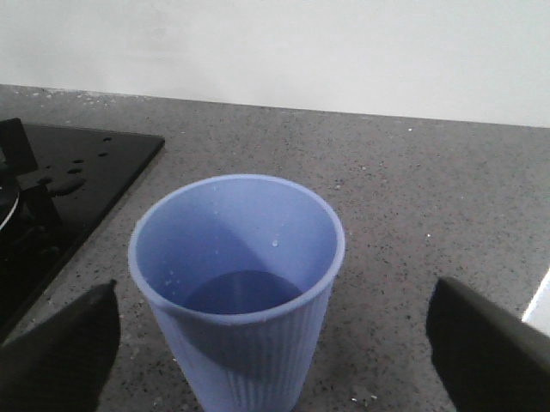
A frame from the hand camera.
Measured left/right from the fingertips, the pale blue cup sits 0.5 inches left.
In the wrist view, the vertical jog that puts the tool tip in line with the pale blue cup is 0.7 inches down.
